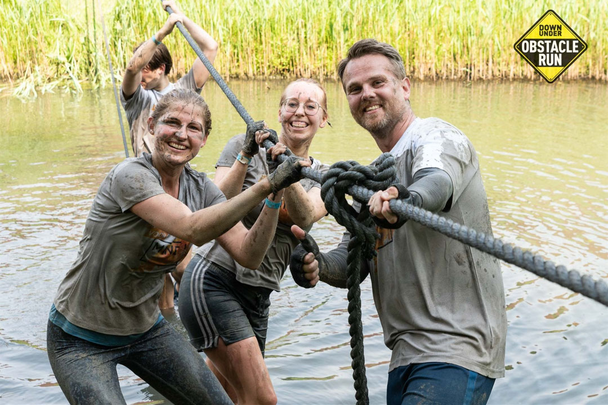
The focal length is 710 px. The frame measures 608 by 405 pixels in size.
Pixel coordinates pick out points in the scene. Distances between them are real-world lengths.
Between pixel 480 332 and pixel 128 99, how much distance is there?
3.19 m

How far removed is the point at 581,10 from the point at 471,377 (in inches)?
472

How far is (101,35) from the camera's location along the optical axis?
44.6 ft

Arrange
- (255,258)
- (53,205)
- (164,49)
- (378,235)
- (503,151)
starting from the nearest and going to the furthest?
(378,235), (255,258), (164,49), (53,205), (503,151)

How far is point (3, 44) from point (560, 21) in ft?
33.0

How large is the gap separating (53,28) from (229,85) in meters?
3.48

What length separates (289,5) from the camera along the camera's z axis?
14047mm

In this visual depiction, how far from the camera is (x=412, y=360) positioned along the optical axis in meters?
2.32

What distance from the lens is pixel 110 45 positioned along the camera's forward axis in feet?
45.2

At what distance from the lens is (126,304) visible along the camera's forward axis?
2.73 m

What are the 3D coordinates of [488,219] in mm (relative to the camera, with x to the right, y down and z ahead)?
(635, 57, 2457)

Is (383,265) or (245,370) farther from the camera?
(245,370)

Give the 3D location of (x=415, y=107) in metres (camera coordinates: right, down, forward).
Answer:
(1.80, -1.54, 11.54)

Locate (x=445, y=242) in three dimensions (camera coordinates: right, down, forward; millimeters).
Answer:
(462, 131, 2330)

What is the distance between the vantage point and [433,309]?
2.33 meters

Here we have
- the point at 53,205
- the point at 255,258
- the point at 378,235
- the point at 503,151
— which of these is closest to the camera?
the point at 378,235

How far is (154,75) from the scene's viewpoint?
15.9ft

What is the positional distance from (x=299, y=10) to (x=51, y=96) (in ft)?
16.5

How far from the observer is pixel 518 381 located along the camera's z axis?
13.4 feet

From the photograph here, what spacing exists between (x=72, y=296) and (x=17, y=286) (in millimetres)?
2760

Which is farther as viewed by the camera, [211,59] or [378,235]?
[211,59]

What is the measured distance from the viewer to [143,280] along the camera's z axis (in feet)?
9.14

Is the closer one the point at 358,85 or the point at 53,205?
the point at 358,85
